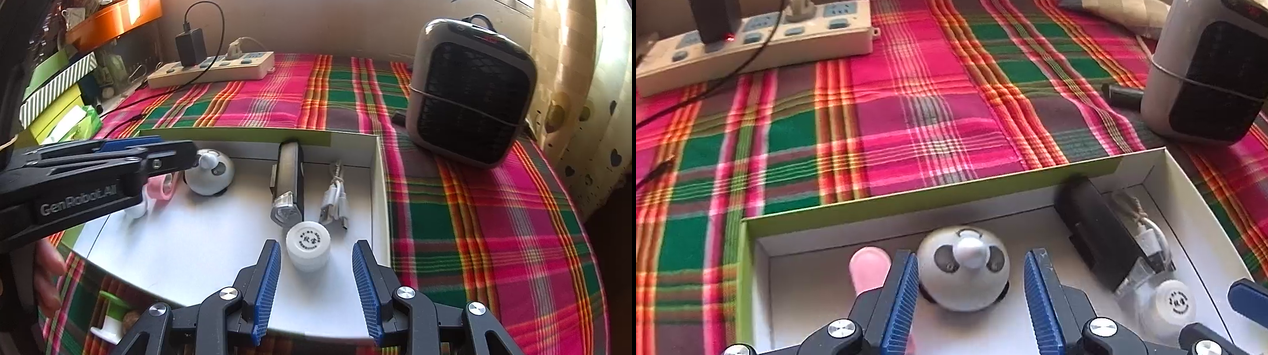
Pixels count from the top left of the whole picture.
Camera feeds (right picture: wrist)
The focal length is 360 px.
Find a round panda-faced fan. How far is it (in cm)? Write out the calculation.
Location: (962, 267)
Opposite edges: (961, 226), (967, 312)
Size in pixels = sqrt((967 - 961)^2 + (312 - 226)^2) = 86 px
True size: about 4.0 cm
Distance from the camera = focal length * true size / size in pixels = 360 * 4.0 / 86 = 16.7 cm
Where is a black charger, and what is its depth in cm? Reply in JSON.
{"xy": [713, 6], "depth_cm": 23.7}
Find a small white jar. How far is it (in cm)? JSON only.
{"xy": [1168, 306], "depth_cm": 15.0}
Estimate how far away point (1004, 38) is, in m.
0.351
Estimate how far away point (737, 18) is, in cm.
27.6
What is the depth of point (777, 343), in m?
0.136
